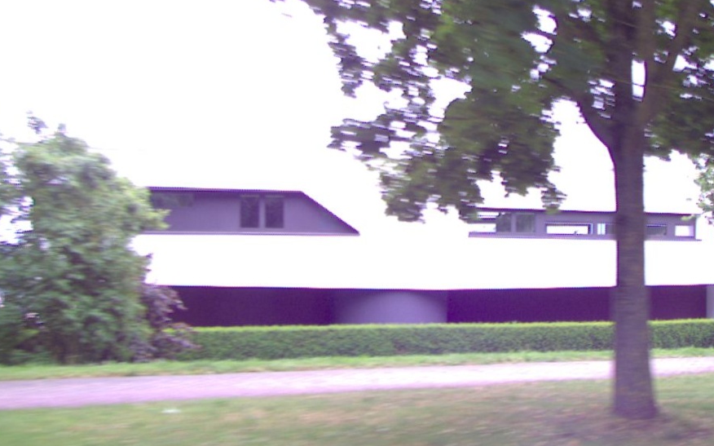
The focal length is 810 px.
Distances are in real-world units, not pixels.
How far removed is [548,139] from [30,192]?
530 inches

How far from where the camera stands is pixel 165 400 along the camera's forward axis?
28.9 ft

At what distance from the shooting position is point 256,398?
28.5 ft

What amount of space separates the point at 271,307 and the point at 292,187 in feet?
20.9

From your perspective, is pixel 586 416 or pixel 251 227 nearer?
pixel 586 416

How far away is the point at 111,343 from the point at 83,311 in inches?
73.5

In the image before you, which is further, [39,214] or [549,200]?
[39,214]

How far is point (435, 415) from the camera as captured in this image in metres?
6.95

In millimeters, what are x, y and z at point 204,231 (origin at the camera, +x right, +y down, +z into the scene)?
(-5114, 332, 28234)

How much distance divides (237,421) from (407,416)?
147cm

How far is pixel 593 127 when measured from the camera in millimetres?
6855

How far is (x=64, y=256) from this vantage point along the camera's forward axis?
15536 mm

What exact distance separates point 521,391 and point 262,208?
20.4 metres

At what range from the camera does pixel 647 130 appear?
764 centimetres

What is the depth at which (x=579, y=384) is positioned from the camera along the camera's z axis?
10.3 m

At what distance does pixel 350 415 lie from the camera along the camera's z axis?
282 inches

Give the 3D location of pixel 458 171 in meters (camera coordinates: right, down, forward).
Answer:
(1.00, -0.48, 7.96)

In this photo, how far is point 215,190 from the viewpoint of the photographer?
28818 millimetres

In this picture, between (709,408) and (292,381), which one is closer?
(709,408)

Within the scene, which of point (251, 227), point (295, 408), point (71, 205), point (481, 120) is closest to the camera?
point (481, 120)

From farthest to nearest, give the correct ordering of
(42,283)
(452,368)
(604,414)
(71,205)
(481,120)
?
(71,205) → (42,283) → (452,368) → (604,414) → (481,120)

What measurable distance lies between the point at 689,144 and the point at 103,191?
13.4 m

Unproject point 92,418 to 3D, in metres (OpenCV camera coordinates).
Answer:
(-2.35, 1.69, 7.36)
